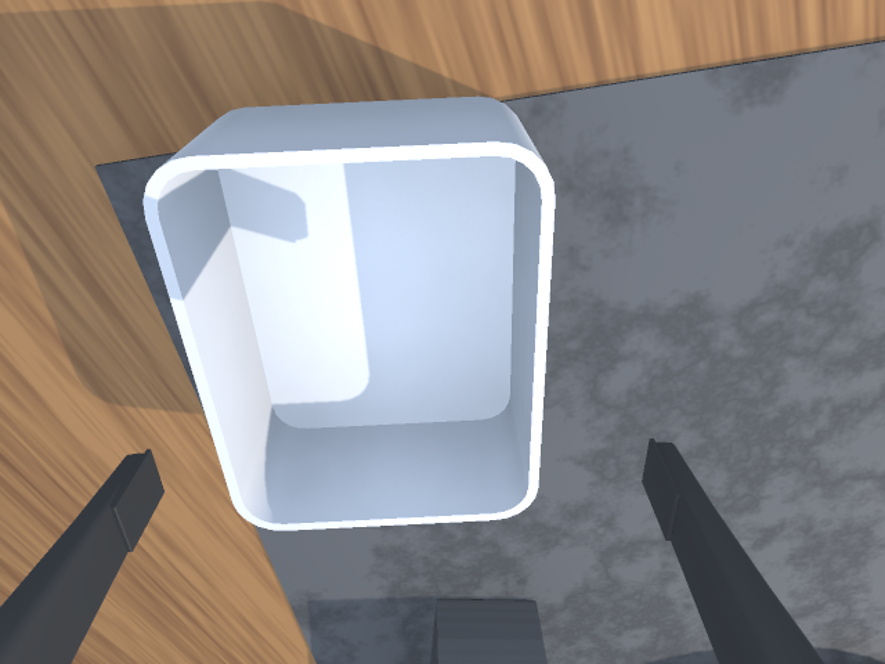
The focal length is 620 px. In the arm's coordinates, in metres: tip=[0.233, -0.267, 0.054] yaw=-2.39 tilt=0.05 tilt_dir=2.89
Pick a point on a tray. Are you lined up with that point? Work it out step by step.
Tray: at (364, 306)
Spot straight below the gripper: (407, 302)
Error right in the image: about -0.013 m
Error up in the image: about -0.001 m
Image right, in the arm's axes = (cos(yaw), sin(yaw)) = (cos(-2.39), sin(-2.39)) = (-0.731, -0.683)
Image up, in the arm's axes = (-sin(yaw), cos(yaw)) = (0.683, -0.731)
Move = error right * image right + error up * image up = -0.013 * (-0.731, -0.683) + (-0.001) * (0.683, -0.731) = (0.009, 0.010) m
New position = tip + move = (0.233, -0.267) + (0.009, 0.010) = (0.242, -0.257) m
Distance to move = sqrt(0.009^2 + 0.010^2) = 0.013 m
Lined up (within 0.02 m)? 0.013 < 0.02, so yes
